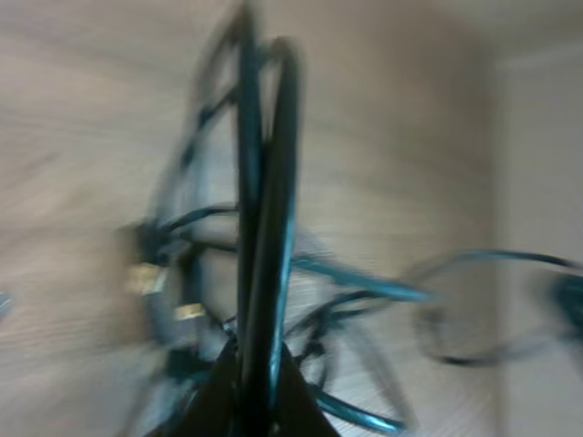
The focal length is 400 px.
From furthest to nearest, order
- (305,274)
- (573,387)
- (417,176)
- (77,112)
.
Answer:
(573,387) > (417,176) > (305,274) > (77,112)

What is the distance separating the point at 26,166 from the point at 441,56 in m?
0.566

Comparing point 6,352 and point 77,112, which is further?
point 77,112

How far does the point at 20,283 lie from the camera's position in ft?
0.618

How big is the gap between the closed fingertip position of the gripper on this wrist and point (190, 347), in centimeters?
18.6

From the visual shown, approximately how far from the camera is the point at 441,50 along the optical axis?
585 mm

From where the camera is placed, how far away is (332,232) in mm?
383

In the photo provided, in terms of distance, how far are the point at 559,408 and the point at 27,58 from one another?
90.9cm

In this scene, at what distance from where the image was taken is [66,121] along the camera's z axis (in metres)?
0.207

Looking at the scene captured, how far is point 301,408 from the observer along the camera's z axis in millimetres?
62

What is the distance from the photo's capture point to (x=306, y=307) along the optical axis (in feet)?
1.157

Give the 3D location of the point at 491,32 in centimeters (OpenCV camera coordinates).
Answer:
(33.2, -31.2, 68.3)

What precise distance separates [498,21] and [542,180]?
0.945 ft

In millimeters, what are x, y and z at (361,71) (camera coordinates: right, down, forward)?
(74, -158, 428)

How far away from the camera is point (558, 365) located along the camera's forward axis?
730mm

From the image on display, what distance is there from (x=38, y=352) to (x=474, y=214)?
2.105 feet

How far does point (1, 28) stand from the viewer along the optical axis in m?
0.185

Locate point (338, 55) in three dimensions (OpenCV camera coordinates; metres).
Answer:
(0.046, -0.163, 0.398)

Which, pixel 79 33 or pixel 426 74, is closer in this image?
pixel 79 33

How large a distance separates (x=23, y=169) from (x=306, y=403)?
0.197 metres

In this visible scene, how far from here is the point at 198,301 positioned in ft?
0.880

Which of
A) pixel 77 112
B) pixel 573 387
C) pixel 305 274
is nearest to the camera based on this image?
pixel 77 112

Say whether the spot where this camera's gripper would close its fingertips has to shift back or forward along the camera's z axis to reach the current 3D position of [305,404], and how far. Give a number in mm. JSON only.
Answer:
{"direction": "back", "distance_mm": 32}

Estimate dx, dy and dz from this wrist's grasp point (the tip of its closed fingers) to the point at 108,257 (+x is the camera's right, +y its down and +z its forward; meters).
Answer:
(-0.098, -0.011, 0.128)

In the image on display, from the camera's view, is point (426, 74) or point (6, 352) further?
point (426, 74)

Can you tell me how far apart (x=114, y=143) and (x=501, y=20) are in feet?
2.178

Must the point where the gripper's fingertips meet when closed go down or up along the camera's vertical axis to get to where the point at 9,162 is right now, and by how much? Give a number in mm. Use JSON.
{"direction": "up", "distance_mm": 63}
